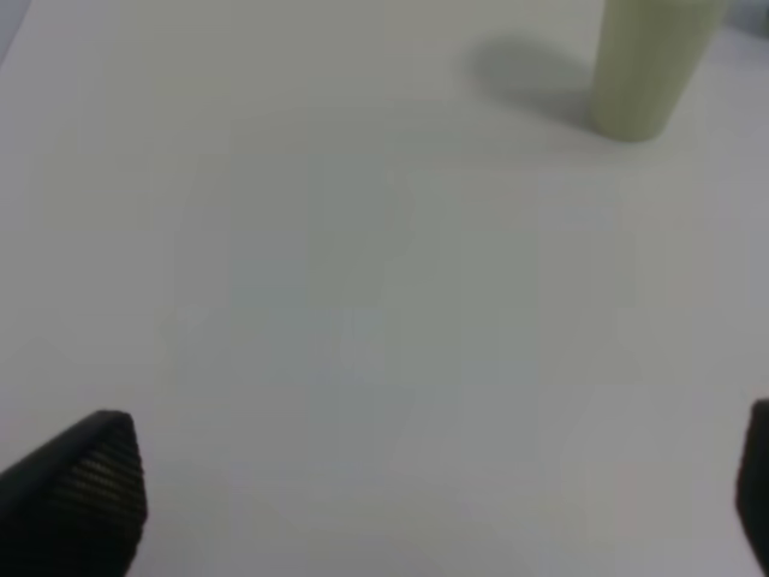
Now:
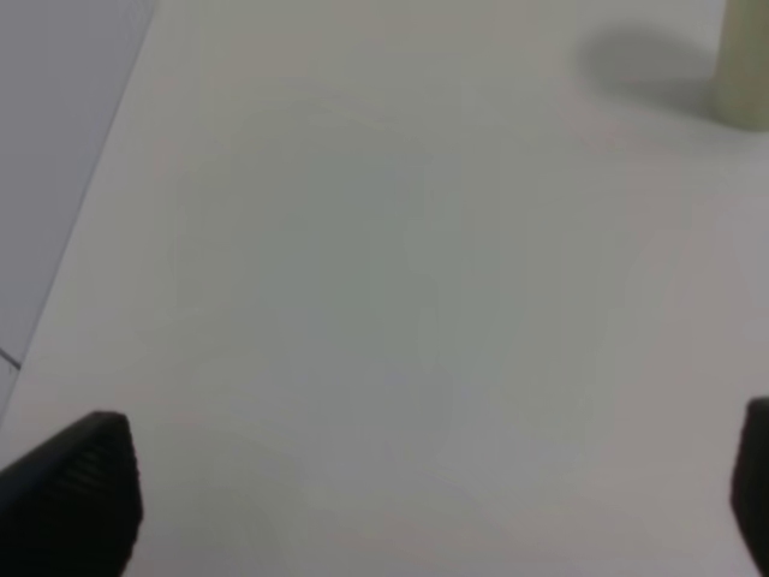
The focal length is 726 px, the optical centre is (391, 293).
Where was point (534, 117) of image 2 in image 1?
[424, 117]
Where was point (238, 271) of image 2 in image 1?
[115, 257]
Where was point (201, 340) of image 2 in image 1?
[70, 328]
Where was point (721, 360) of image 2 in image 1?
[590, 353]
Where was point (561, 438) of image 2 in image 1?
[439, 427]
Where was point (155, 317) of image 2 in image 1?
[20, 304]
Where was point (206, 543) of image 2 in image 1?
hidden
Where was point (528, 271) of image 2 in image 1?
[413, 265]
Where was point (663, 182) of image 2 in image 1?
[543, 185]
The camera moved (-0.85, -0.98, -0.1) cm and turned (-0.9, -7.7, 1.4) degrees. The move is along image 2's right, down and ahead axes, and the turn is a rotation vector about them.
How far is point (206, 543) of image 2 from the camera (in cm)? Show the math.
Match in image 1: hidden, so can't triangulate
Depth by eye ≈ 31.7 cm
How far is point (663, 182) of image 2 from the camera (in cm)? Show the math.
Match in image 1: (543, 185)
Lens distortion: small
Corrected for the turn = (543, 185) rotated by (0.9, 7.7, -1.4) degrees = (646, 164)
Disparity in y = 164 - 182 = -18 px
Pixels from centre = 164 - 293 = -129 px
Depth = (focal length · move down - pixels from centre · move ahead) / disparity = (726 · (-0.98) - (-129) · (-0.1)) / (-18) = (-711.48 - 12.9) / (-18) = -724.38 / (-18) = 40.2 cm
